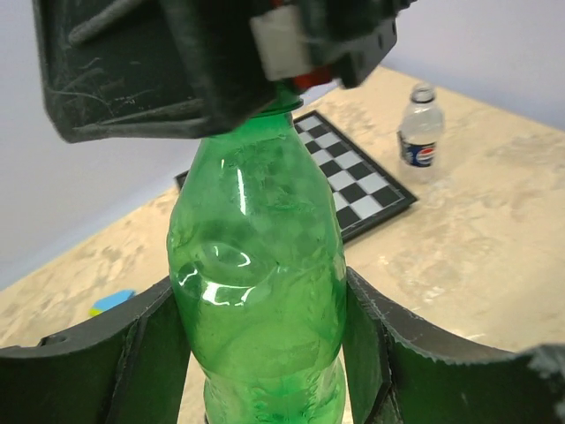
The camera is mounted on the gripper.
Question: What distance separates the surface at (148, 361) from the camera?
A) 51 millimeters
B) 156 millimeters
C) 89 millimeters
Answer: C

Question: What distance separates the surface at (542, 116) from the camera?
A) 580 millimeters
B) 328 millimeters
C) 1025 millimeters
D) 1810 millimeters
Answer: A

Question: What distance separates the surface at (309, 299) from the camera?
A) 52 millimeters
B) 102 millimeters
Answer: B

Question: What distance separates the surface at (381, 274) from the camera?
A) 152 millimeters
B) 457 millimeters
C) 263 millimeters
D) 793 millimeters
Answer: B

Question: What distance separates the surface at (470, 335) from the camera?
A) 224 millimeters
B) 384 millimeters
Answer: B

